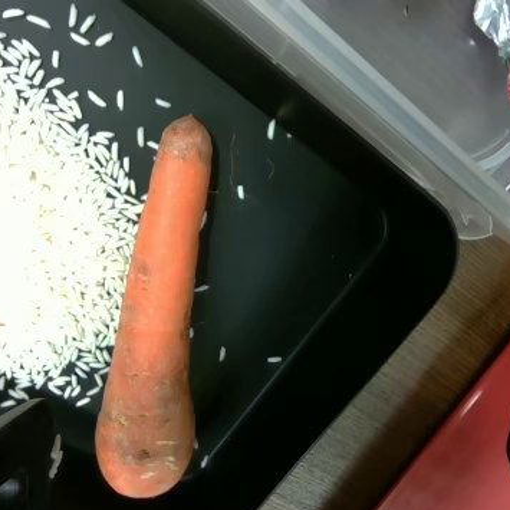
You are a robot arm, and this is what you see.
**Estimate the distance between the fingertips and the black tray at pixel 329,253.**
11.0 centimeters.

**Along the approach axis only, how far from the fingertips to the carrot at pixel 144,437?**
5.3 centimeters.

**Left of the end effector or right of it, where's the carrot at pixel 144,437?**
Left.

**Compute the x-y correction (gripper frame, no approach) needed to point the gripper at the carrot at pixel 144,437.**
Left 5.2 centimeters, down 6.1 centimeters.

